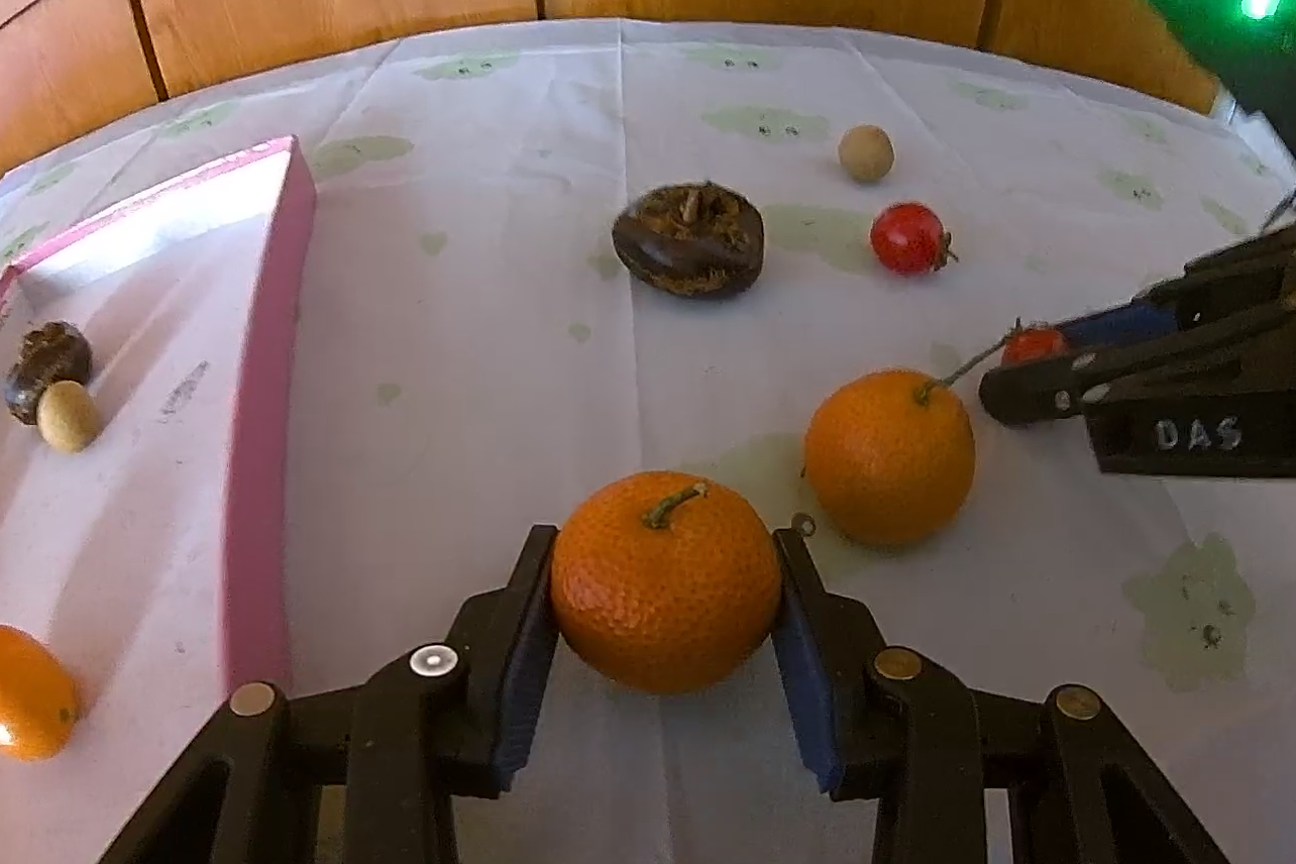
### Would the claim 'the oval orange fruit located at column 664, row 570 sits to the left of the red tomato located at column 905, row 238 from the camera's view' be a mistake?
no

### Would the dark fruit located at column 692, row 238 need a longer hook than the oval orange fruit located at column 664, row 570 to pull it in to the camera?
yes

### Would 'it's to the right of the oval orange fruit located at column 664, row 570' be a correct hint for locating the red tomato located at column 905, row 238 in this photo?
yes

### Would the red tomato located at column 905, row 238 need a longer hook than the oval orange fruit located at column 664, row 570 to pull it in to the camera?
yes

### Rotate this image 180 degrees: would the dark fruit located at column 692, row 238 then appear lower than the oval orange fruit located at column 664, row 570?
yes

